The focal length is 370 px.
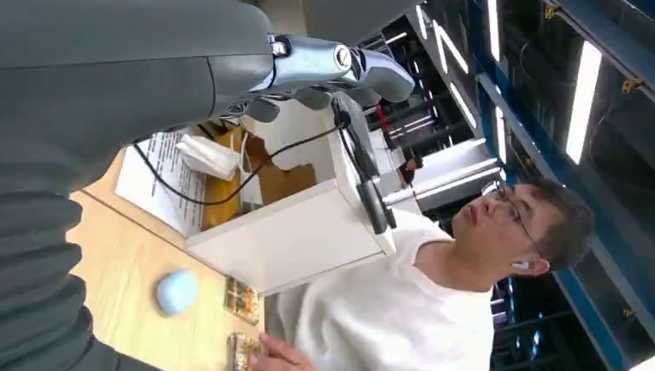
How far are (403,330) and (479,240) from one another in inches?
7.94

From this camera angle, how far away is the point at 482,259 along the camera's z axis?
63.9 centimetres

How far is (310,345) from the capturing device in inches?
26.10

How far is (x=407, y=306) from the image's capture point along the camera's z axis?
0.64m

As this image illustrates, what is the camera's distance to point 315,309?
69.6cm

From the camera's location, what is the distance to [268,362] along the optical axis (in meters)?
0.53

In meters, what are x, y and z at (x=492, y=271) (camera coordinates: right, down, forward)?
(0.286, 0.149, 0.640)

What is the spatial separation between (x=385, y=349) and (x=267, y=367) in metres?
0.20

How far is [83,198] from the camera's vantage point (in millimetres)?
365

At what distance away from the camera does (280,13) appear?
3.877 feet

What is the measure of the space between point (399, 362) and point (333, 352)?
11.9 cm

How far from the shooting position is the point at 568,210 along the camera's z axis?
0.59m

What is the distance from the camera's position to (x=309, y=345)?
0.66 m

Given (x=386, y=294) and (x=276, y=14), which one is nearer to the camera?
(x=386, y=294)

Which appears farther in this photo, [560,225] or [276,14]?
[276,14]

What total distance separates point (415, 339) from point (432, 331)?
3.2 centimetres

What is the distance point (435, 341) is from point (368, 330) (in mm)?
110

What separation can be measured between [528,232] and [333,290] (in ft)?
1.17

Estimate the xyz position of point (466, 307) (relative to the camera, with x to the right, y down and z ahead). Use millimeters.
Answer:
(239, 209, 636)

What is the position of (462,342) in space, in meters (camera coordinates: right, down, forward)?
(0.220, 0.256, 0.603)
